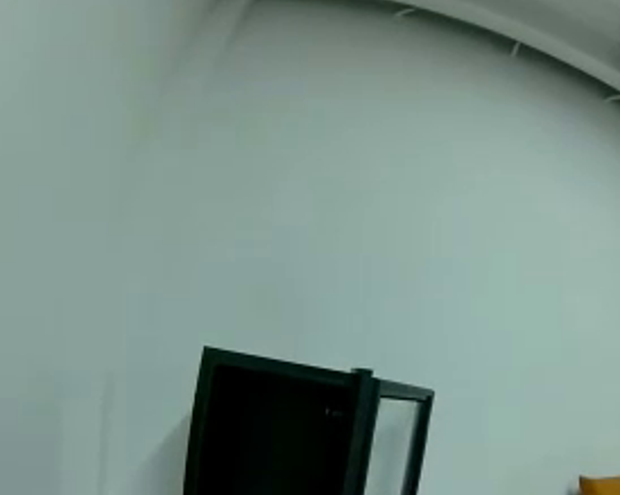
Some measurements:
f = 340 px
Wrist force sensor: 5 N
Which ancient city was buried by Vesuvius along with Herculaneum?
Pompeii
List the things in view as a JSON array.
["pale wall", "ceiling edge", "black-framed box", "framed door or panel", "orange object"]
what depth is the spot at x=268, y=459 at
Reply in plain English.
The estimated depth of the spot at x=268, y=459 from the camera is 91.5 cm.
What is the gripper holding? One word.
Nothing
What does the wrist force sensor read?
The wrist force sensor reads 5 N.
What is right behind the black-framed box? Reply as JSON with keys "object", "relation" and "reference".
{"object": "pale wall", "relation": "behind", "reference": "black-framed box"}
